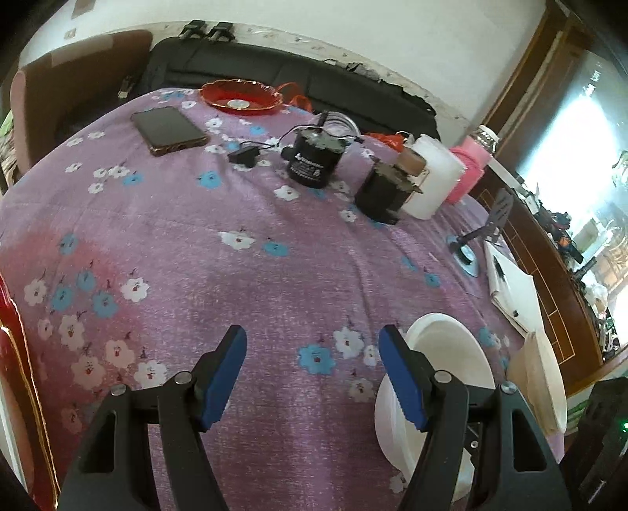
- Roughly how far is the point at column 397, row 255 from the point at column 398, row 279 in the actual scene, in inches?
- ~1.4 in.
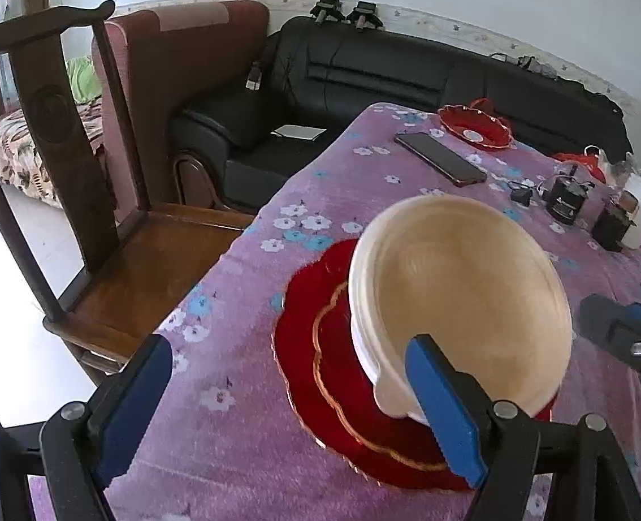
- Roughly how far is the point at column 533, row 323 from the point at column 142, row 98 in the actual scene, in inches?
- ~49.7 in.
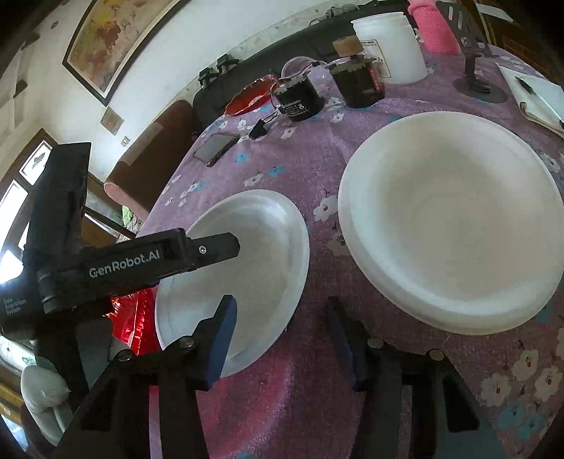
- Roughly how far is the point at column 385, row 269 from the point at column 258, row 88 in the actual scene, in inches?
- ~22.8 in.
